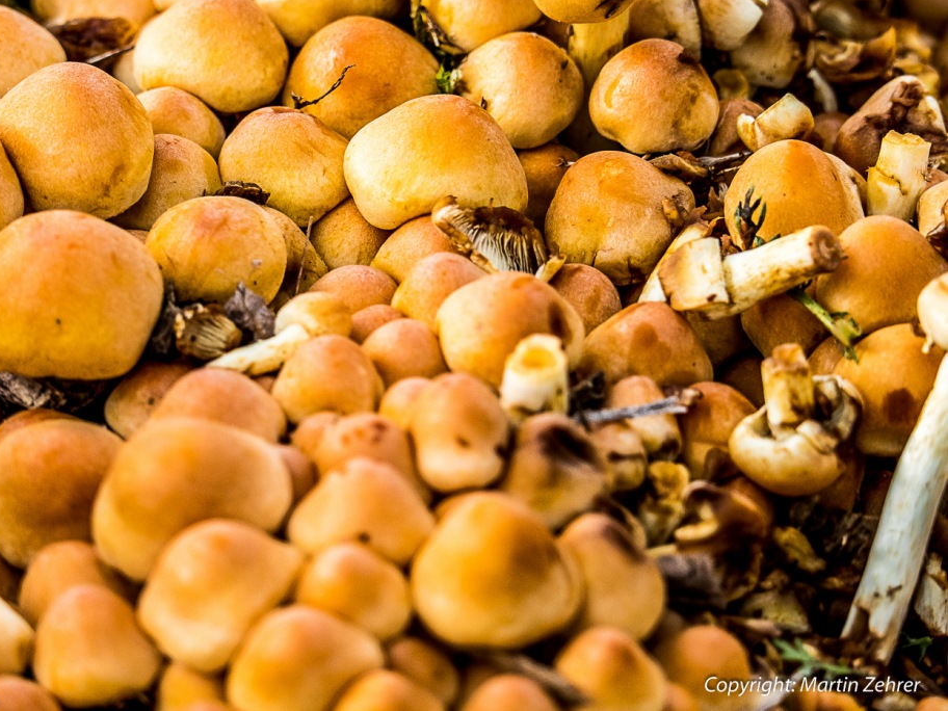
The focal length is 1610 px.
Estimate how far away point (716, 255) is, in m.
0.333
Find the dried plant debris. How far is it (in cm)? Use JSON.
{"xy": [43, 391], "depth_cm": 31.7}
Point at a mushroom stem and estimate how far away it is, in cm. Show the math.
Location: (745, 272)
Edges: (663, 290), (842, 249)
Span in pixels = sqrt((842 - 663)^2 + (290 - 249)^2) = 184 px
Actual span ≈ 3.7 cm
Depth = focal length * actual span / span in pixels = 1610 * 3.7 / 184 = 32.4 cm
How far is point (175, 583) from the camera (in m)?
0.262
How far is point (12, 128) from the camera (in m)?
0.342
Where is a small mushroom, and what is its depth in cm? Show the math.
Location: (214, 589)
Edges: (155, 642), (272, 538)
Span in pixels = sqrt((272 - 155)^2 + (642 - 538)^2) = 157 px
Actual span ≈ 2.6 cm
Depth = focal length * actual span / span in pixels = 1610 * 2.6 / 157 = 26.7 cm
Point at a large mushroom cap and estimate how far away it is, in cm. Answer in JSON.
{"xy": [60, 297], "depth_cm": 30.2}
